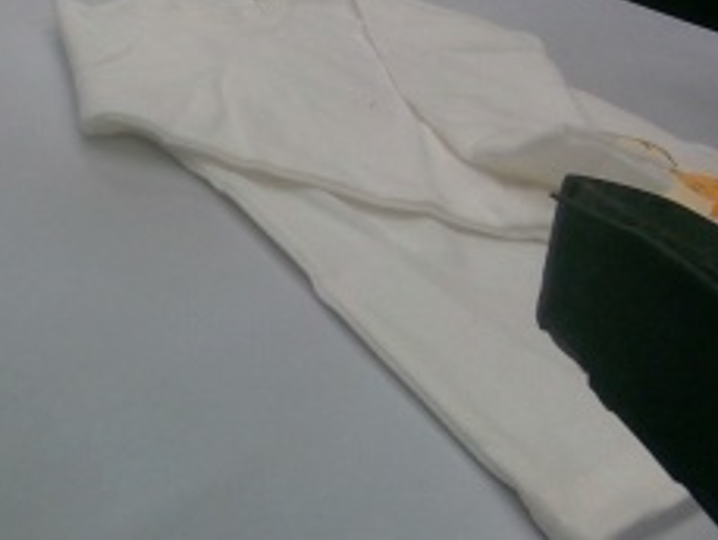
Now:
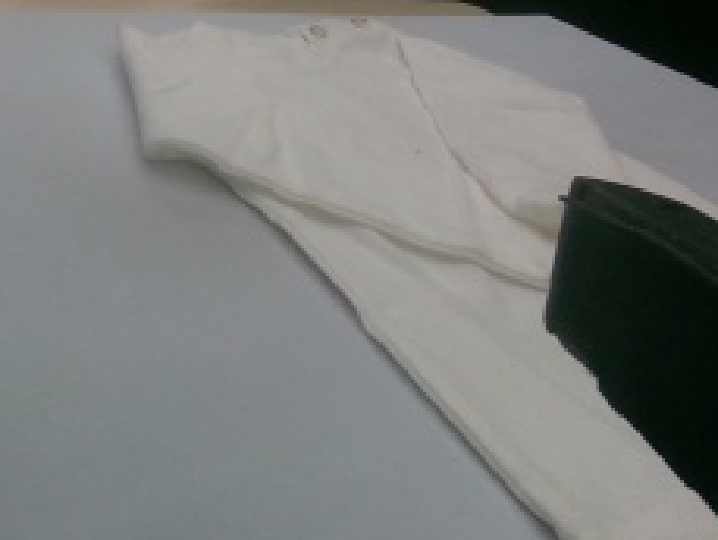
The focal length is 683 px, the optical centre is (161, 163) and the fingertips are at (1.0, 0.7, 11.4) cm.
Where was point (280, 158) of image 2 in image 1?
[227, 124]
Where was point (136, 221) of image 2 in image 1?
[75, 202]
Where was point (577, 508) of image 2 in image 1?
[538, 467]
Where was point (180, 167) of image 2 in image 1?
[120, 141]
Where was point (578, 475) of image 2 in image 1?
[539, 431]
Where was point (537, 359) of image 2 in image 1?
[496, 311]
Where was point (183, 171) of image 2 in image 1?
[124, 144]
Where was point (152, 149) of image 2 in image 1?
[89, 124]
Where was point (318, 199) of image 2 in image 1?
[266, 163]
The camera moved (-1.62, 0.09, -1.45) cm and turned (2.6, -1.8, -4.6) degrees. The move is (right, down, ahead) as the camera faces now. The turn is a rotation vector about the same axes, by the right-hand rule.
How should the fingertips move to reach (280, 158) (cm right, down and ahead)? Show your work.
Same point in image 1: (227, 124)
Lens distortion: small
Corrected for the turn = (227, 124) rotated by (-2.6, 1.8, 4.6) degrees = (250, 161)
Disparity in x = 250 - 280 = -30 px
Pixels from centre = 250 - 161 = 89 px
Depth = (focal length * move right - pixels from centre * move ahead) / disparity = (683 * (-1.62) - 89 * (-1.45)) / (-30) = (-1106.46 - (-129.05)) / (-30) = -977.41 / (-30) = 32.6 cm
Right of the camera = (x - centre x) * depth / focal length = (280 - 161) * 32.6 / 683 = 5.7 cm
Down from the camera = (y - centre y) * depth / focal length = (158 - 163) * 32.6 / 683 = -0.2 cm
From the fingertips = (right, down, depth) - fingertips = (5.7, -0.2, 32.6) - (1.0, 0.7, 11.4) = (4.7, -0.9, 21.2) cm
Would the fingertips close on that exact spot? no
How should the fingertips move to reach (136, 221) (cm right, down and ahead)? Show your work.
Same point in image 1: (75, 202)
Lens distortion: small
Corrected for the turn = (75, 202) rotated by (-2.6, 1.8, 4.6) degrees = (92, 227)
Disparity in x = 92 - 136 = -44 px
Pixels from centre = 92 - 161 = -69 px
Depth = (focal length * move right - pixels from centre * move ahead) / disparity = (683 * (-1.62) - (-69) * (-1.45)) / (-44) = (-1106.46 - 100.05) / (-44) = -1206.51 / (-44) = 27.4 cm
Right of the camera = (x - centre x) * depth / focal length = (136 - 161) * 27.4 / 683 = -1.0 cm
Down from the camera = (y - centre y) * depth / focal length = (221 - 163) * 27.4 / 683 = 2.3 cm
From the fingertips = (right, down, depth) - fingertips = (-1.0, 2.3, 27.4) - (1.0, 0.7, 11.4) = (-2.0, 1.6, 16.0) cm
Would the fingertips close on that exact spot? no
